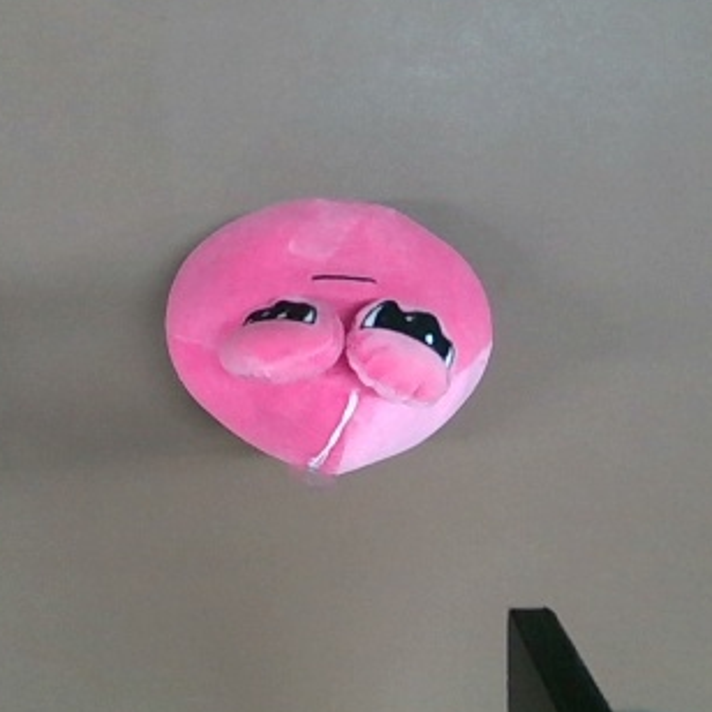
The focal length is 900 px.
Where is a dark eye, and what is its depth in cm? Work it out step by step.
Position in the image: (387, 315)
Edges: (371, 310), (452, 344)
Size in pixels = sqrt((452 - 371)**2 + (344 - 310)**2) = 88 px
Real size ~ 4.4 cm
Distance = focal length * real size / size in pixels = 900 * 4.4 / 88 = 45.0 cm
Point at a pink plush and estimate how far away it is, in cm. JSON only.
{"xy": [327, 327], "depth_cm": 42.7}
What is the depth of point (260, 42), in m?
0.575
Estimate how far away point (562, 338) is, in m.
0.601
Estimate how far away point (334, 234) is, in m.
0.496
